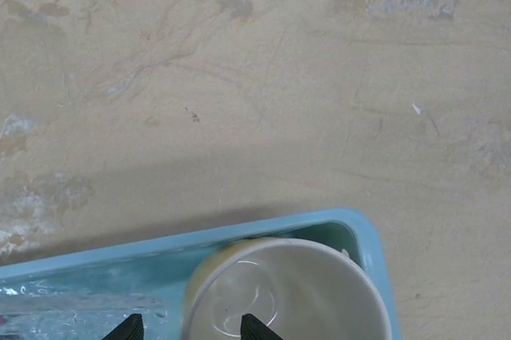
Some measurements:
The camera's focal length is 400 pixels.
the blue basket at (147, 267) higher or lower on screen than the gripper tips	higher
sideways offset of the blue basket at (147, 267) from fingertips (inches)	1 left
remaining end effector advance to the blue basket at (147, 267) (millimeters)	76
